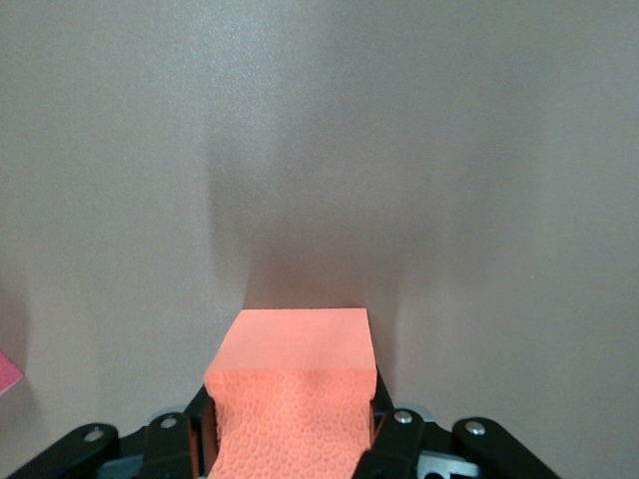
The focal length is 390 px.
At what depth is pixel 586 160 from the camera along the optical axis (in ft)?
0.560

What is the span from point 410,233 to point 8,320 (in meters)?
0.198

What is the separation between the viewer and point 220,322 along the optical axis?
0.185m

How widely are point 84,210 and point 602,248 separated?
0.241 m

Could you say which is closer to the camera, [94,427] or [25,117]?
[94,427]

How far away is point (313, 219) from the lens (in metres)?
0.177

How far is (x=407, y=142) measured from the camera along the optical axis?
17.1cm

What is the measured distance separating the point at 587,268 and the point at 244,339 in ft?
0.524

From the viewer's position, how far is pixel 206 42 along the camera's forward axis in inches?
6.46

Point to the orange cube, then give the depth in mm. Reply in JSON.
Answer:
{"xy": [295, 394], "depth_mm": 123}

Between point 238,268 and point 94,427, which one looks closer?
point 94,427

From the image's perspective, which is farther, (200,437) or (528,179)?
(528,179)

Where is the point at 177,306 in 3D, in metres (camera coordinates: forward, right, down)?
(0.183, -0.069, 0.031)

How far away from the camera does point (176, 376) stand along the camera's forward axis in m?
0.189

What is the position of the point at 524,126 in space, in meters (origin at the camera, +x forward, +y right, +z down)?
(0.169, 0.089, -0.051)

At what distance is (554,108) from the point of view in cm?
16.7

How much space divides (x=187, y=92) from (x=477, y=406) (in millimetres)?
204

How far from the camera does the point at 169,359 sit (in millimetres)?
188
